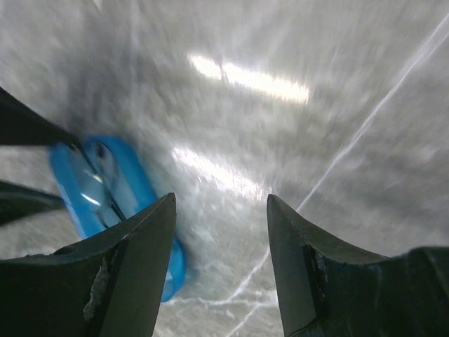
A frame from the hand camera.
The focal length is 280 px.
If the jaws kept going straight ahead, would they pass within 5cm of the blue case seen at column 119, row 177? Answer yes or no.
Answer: No
